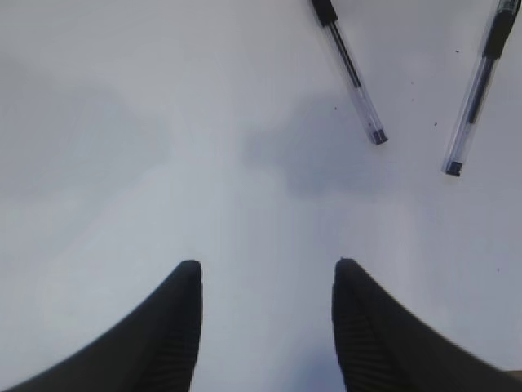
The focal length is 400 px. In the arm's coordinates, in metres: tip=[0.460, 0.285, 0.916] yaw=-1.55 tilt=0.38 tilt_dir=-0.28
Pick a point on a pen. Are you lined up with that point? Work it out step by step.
Pen: pixel (373, 131)
Spot straight below the gripper: (239, 231)
Offset right in the image ≈ 0.088 m
Offset up in the image ≈ 0.066 m
Image right, in the arm's axes = (cos(yaw), sin(yaw)) = (cos(-1.55), sin(-1.55)) = (0.021, -1.000)
Image up, in the arm's axes = (-sin(yaw), cos(yaw)) = (1.000, 0.021)
Move = offset right × image right + offset up × image up = 0.088 × (0.021, -1.000) + 0.066 × (1.000, 0.021) = (0.068, -0.087) m
New position = tip + move = (0.460, 0.285) + (0.068, -0.087) = (0.528, 0.198) m
Distance to move = √(0.068² + (-0.087)²) = 0.110 m
Lined up (within 0.02 m)? 0.110 ≥ 0.02, so no
